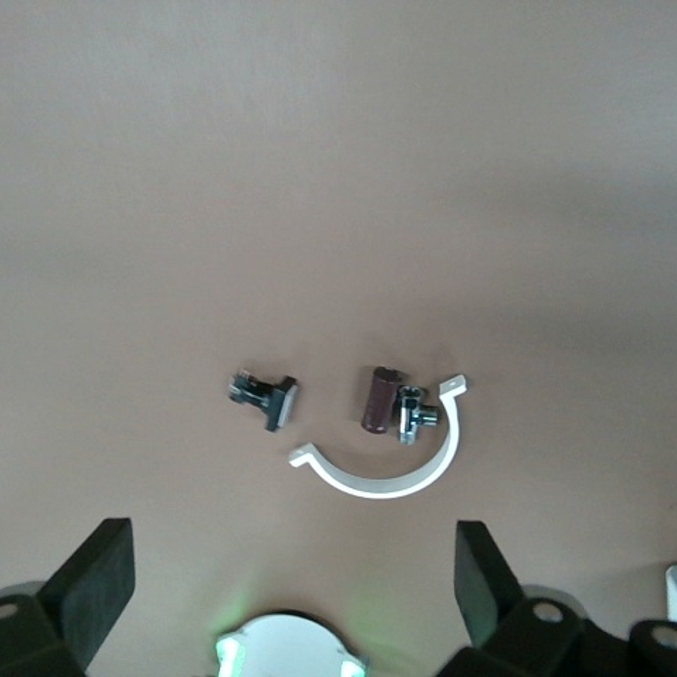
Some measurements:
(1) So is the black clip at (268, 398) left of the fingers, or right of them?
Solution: I'm going with left.
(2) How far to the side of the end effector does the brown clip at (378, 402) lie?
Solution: Looks like 58 mm right.
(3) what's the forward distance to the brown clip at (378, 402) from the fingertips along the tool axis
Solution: Around 367 mm to go.
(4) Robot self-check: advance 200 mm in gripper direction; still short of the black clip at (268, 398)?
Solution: yep
